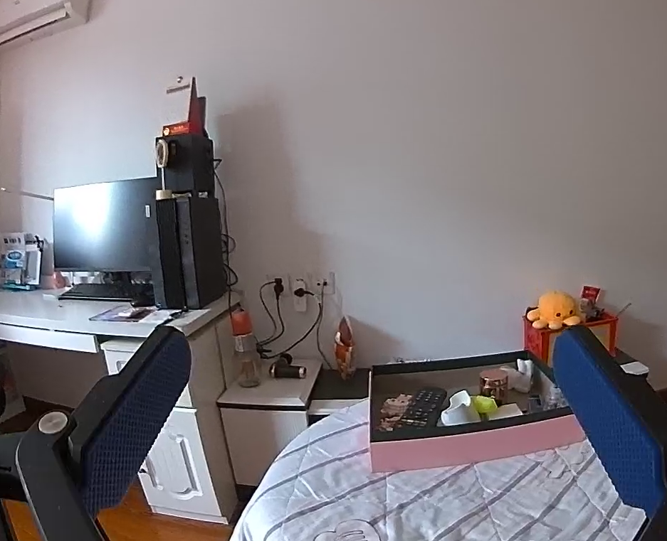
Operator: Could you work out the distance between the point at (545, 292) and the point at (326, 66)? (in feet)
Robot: 4 ft
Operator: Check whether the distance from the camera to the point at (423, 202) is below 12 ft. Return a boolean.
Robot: true
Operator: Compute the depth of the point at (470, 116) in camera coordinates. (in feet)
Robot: 5 ft
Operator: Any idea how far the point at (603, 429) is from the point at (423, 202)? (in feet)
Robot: 5 ft
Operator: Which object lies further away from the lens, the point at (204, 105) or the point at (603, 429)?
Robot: the point at (204, 105)
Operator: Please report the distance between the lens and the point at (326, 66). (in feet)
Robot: 5 ft
